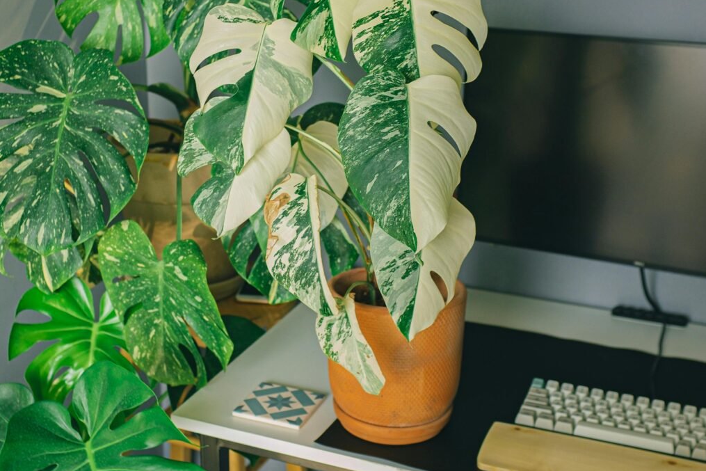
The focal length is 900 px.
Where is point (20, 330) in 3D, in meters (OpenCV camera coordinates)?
(-0.53, 0.15, 1.42)

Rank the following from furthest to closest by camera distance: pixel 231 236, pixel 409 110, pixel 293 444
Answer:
1. pixel 231 236
2. pixel 293 444
3. pixel 409 110

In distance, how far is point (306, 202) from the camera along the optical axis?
3.57 ft

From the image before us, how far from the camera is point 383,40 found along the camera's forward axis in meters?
1.03

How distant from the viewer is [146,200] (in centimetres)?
159

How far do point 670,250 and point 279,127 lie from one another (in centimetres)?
70

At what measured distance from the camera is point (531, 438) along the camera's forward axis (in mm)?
1208

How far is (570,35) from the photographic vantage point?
4.57ft

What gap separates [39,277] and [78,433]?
10.3 inches

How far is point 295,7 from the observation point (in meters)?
1.77

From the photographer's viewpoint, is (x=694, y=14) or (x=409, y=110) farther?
(x=694, y=14)

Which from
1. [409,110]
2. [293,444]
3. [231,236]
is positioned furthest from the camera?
[231,236]

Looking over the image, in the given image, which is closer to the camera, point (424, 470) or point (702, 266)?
point (424, 470)

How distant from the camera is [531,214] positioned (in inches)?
59.2

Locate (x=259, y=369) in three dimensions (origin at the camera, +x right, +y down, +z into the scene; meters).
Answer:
(-0.15, 0.21, 1.43)

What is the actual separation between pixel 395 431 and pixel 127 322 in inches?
16.7

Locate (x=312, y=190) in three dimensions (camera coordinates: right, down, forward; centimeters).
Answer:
(-5, -6, 109)

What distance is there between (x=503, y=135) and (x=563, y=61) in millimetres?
152

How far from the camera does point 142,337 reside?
132 cm

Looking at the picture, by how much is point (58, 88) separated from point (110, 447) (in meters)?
0.51

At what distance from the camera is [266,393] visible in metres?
1.34

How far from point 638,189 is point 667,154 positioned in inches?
2.8
